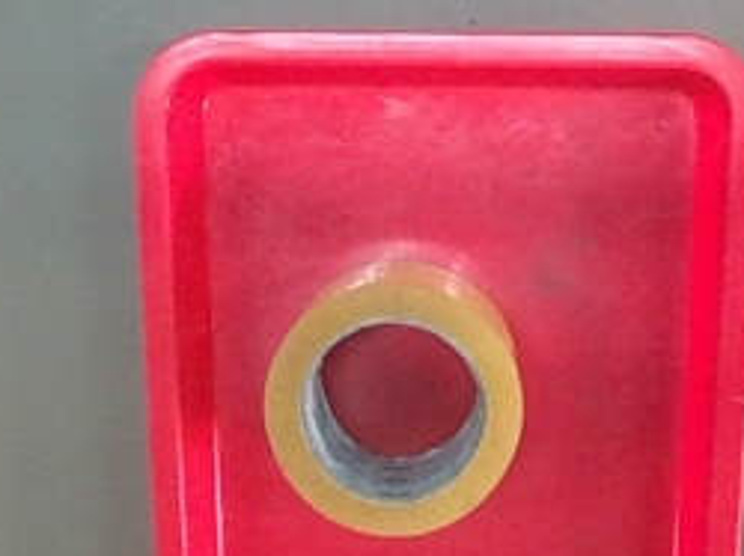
In reality, the tape at (391, 498) is 4.4 inches wide.
The depth of the tape at (391, 498) is 19.8 inches.
The red tray lies at roughly 20.3 inches from the camera.
